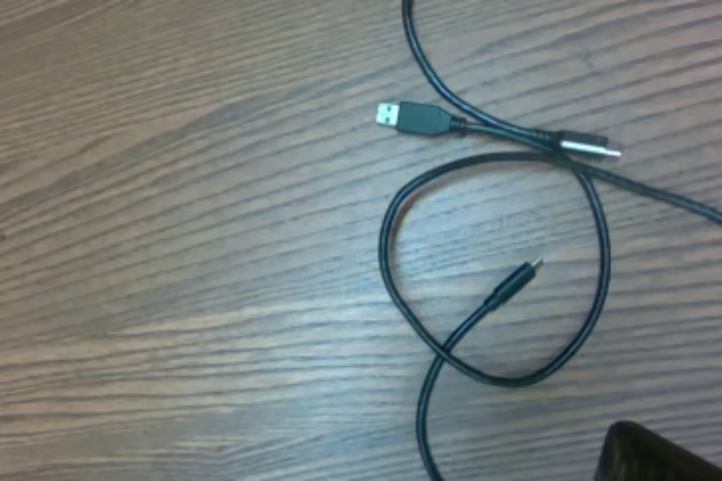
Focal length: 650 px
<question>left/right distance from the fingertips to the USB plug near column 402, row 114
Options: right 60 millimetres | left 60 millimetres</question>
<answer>right 60 millimetres</answer>
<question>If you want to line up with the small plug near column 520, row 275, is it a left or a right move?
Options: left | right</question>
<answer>right</answer>
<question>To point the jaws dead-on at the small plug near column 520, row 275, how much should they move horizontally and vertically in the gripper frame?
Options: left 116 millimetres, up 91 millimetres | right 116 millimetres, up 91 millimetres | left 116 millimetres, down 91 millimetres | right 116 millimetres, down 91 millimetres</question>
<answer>right 116 millimetres, down 91 millimetres</answer>
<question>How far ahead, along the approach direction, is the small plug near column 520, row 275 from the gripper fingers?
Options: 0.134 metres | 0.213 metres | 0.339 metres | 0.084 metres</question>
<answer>0.213 metres</answer>
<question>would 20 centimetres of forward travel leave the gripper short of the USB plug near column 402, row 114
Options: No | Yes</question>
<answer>Yes</answer>
